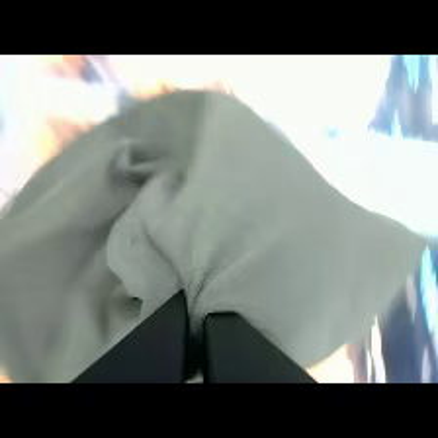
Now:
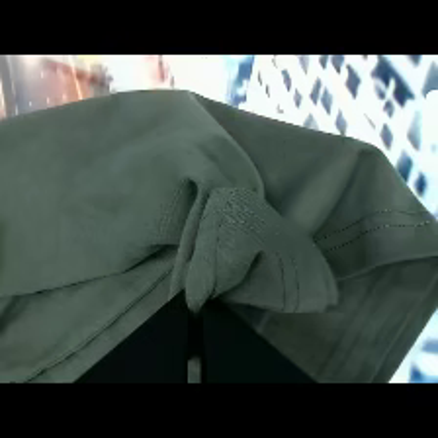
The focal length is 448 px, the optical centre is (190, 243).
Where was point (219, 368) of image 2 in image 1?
on the gripper
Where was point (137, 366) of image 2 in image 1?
on the gripper
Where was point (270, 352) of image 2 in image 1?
on the gripper
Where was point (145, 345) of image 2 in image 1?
on the gripper
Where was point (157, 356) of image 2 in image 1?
on the gripper
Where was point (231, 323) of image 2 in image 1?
on the gripper
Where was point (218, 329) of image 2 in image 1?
on the gripper
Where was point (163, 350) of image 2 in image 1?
on the gripper
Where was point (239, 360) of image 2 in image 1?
on the gripper
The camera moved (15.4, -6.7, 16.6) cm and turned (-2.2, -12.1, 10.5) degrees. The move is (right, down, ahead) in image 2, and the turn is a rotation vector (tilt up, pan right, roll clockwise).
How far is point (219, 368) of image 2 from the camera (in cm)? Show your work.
In image 1: it moves with the camera, so can't triangulate
Depth by eye ≈ 13.0 cm
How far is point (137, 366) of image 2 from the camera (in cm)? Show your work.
In image 1: it moves with the camera, so can't triangulate
Depth by eye ≈ 12.9 cm
